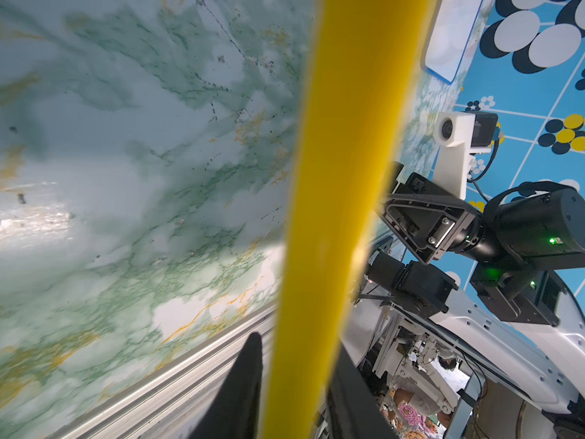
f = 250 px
- Taking 10in as the threshold, is the spot at pixel x=207, y=96 beyond it from the camera?
- nope
- which one closer to camera, the spot at pixel x=146, y=407 or the spot at pixel x=31, y=159?
- the spot at pixel x=31, y=159
- Please report the distance between the lens and the spot at pixel x=61, y=125.
- 4.4in
- the camera and the spot at pixel x=445, y=19 more than 7in apart?
- yep
- Tell me if the spot at pixel x=506, y=284 is farther away than the spot at pixel x=144, y=126.
- yep
